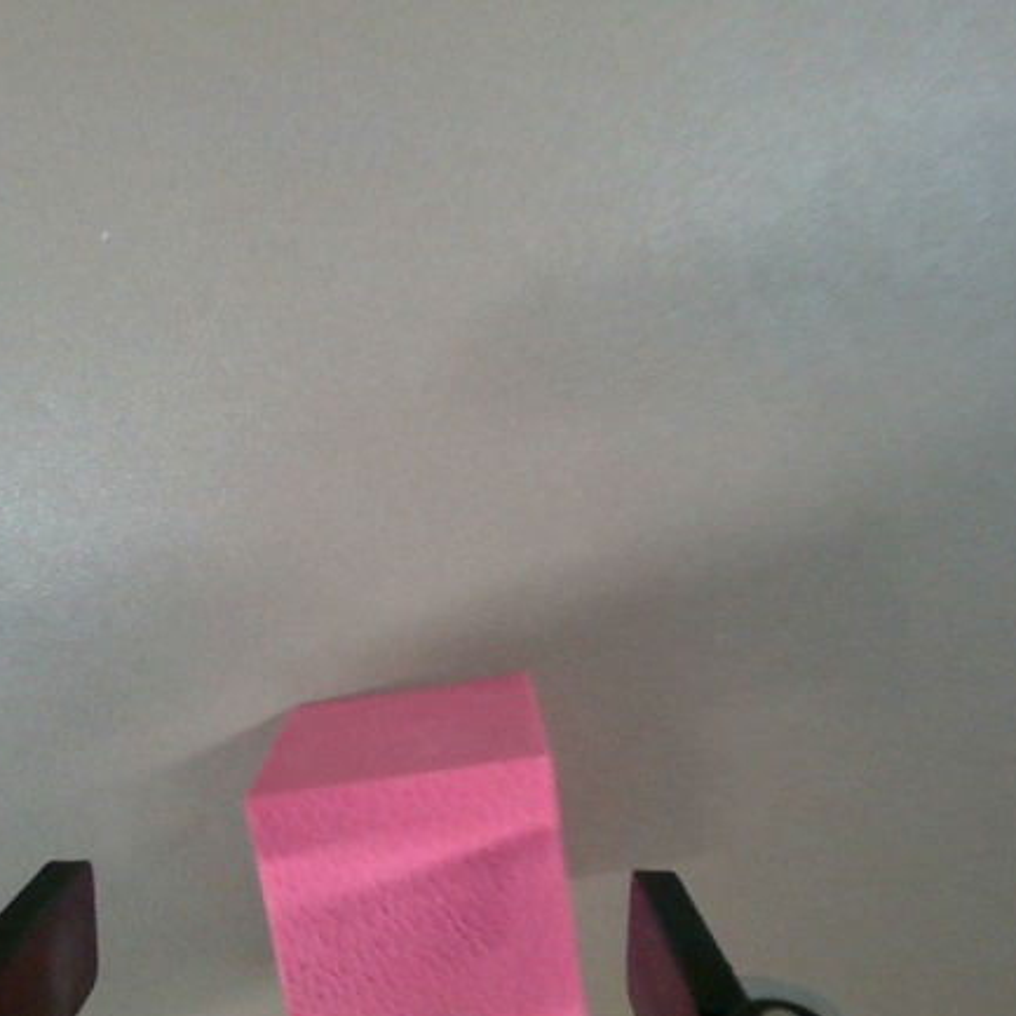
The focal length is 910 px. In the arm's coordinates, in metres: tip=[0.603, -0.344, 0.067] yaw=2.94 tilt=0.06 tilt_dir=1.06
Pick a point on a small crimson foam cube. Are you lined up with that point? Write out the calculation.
Small crimson foam cube: pixel (400, 808)
Where the gripper would land: (368, 886)
Gap right in the picture ≈ 0.007 m
Gap up in the picture ≈ 0.017 m
Picture right, in the arm's axes = (cos(yaw), sin(yaw)) = (cos(2.94), sin(2.94)) = (-0.980, 0.200)
Picture up, in the arm's axes = (-sin(yaw), cos(yaw)) = (-0.200, -0.980)
Move = gap right * picture right + gap up * picture up = 0.007 * (-0.980, 0.200) + 0.017 * (-0.200, -0.980) = (-0.010, -0.015) m
Goal = tip + move = (0.603, -0.344) + (-0.010, -0.015) = (0.593, -0.359) m
Distance to move = sqrt((-0.010)^2 + (-0.015)^2) = 0.018 m
Lined up (within 0.02 m)? 0.018 < 0.02, so yes
